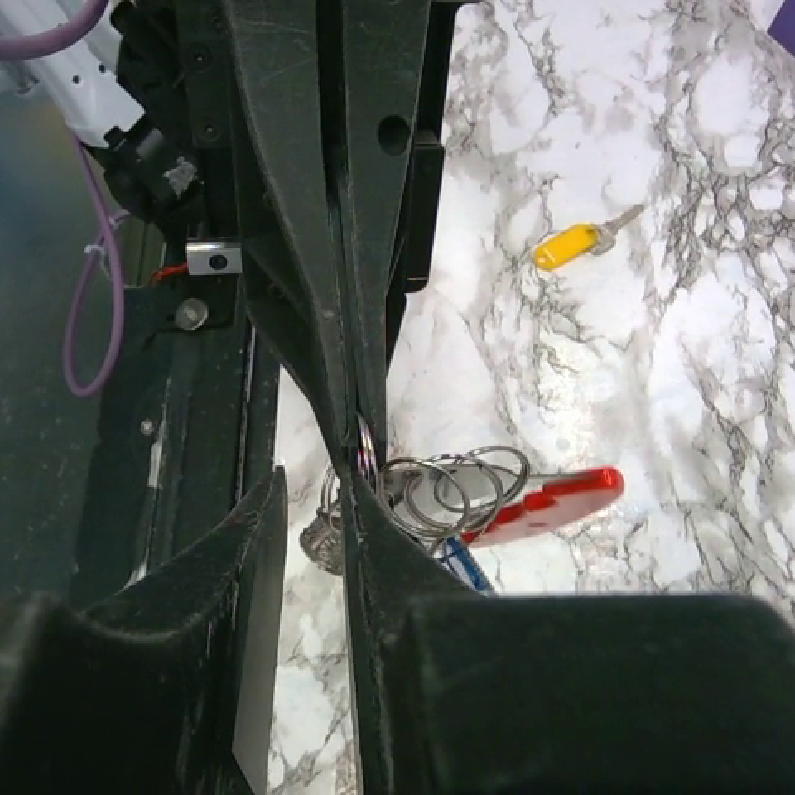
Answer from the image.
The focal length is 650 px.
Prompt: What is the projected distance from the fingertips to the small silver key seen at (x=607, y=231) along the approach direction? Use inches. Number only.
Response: 12.6

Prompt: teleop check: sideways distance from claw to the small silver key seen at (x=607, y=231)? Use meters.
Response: 0.205 right

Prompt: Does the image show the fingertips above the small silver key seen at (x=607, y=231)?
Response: no

